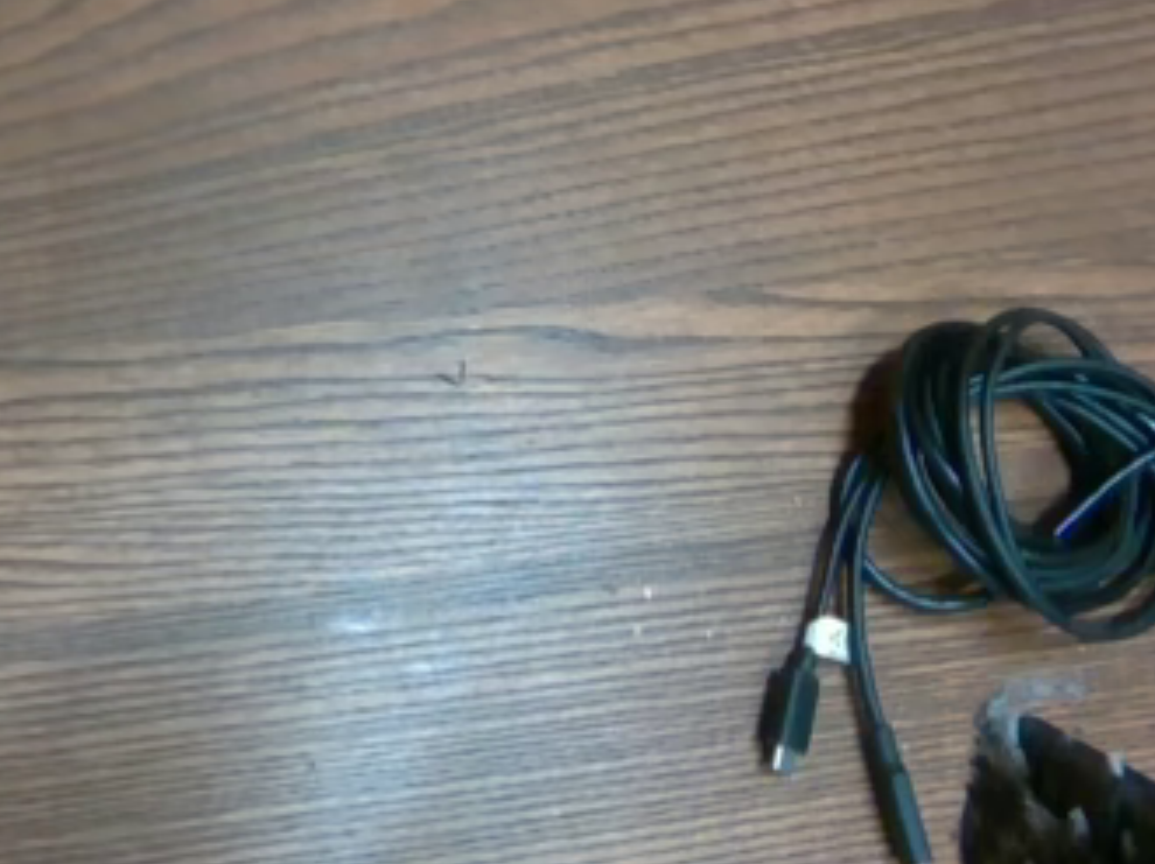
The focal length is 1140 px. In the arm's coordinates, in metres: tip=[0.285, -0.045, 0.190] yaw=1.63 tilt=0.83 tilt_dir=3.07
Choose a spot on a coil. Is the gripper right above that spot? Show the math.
Coil: at (1041, 470)
Where the gripper would land: (300, 775)
Offset right in the image ≈ 0.216 m
Offset up in the image ≈ 0.088 m
Image right, in the arm's axes = (cos(yaw), sin(yaw)) = (cos(1.63), sin(1.63)) = (-0.059, 0.998)
Image up, in the arm's axes = (-sin(yaw), cos(yaw)) = (-0.998, -0.059)
Move = offset right × image right + offset up × image up = 0.216 × (-0.059, 0.998) + 0.088 × (-0.998, -0.059) = (-0.101, 0.210) m
Target = tip + move = (0.285, -0.045) + (-0.101, 0.210) = (0.184, 0.165) m
Distance to move = √((-0.101)² + 0.210²) = 0.233 m
Lined up (within 0.02 m)? 0.233 ≥ 0.02, so no
